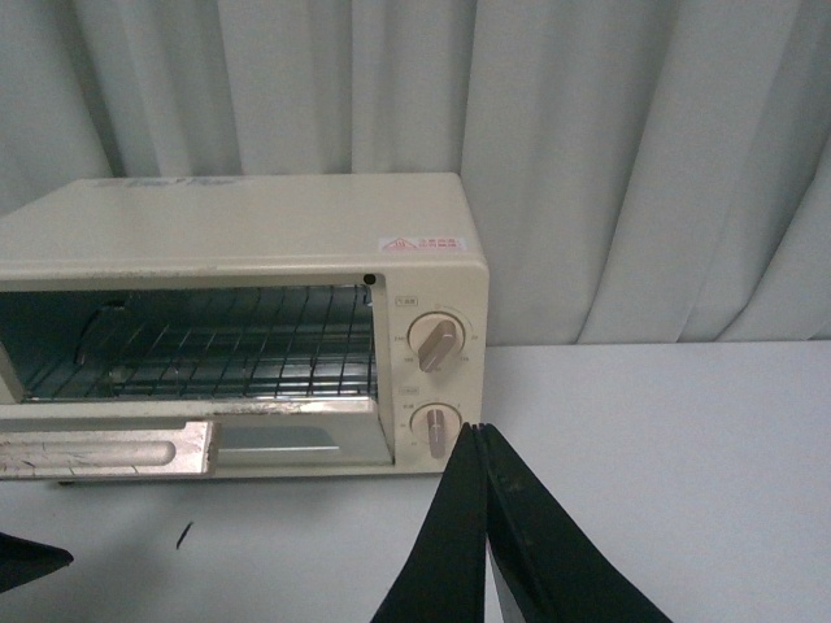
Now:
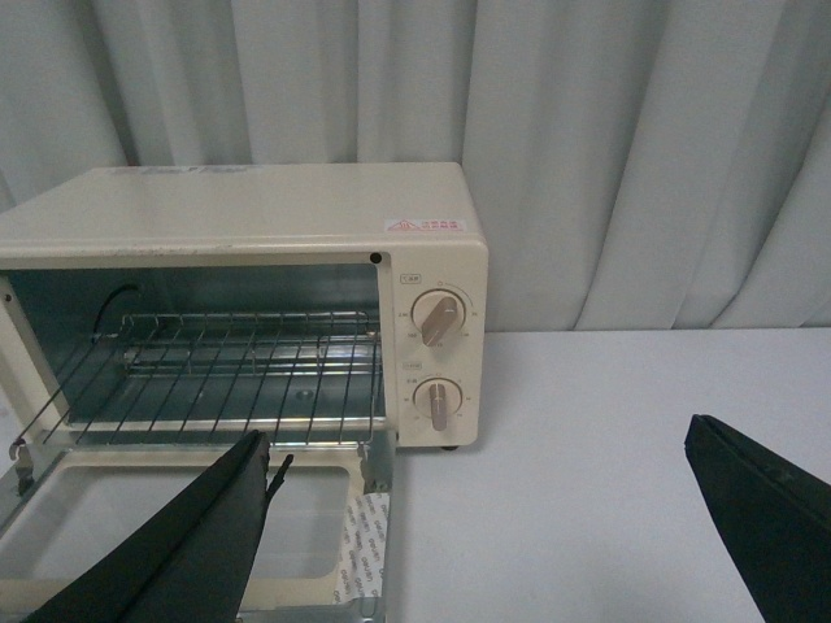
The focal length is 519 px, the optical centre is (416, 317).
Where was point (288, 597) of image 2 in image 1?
out of view
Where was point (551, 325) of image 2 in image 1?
[552, 338]
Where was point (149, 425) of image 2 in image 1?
hidden
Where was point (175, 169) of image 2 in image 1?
[162, 181]
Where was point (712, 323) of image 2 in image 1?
[719, 336]
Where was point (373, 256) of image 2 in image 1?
[367, 277]
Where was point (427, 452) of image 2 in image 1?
[425, 477]
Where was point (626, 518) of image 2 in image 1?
[634, 549]
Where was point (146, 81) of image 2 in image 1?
[130, 87]
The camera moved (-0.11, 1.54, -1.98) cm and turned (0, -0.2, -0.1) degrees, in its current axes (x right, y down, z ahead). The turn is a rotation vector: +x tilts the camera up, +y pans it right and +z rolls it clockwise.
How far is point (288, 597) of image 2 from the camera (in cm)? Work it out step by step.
Match in image 1: out of view, so can't triangulate
Depth by eye ≈ 33.8 cm
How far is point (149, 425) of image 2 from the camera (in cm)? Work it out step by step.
Match in image 1: hidden, so can't triangulate
Depth by eye ≈ 40.3 cm
